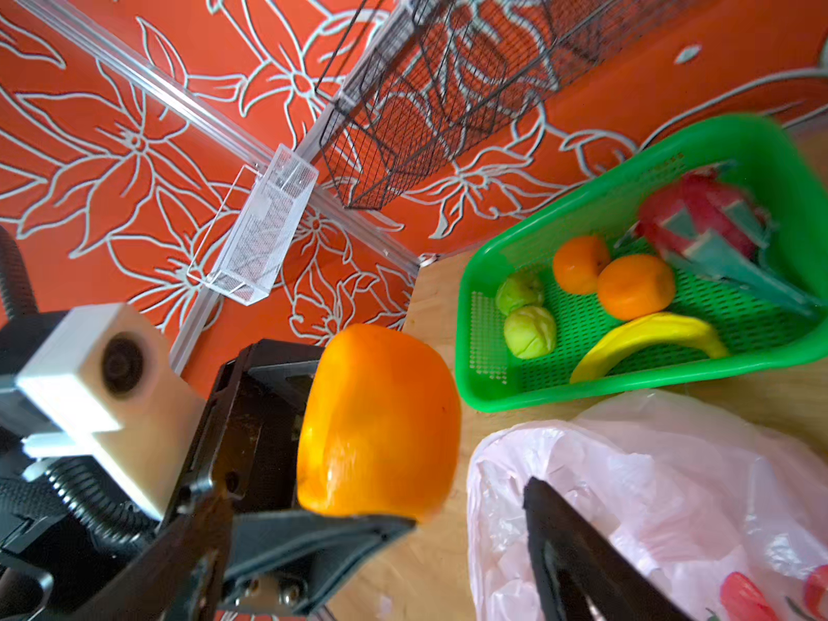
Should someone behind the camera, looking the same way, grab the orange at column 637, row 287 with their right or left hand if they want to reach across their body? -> left
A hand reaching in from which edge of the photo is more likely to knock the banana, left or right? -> right
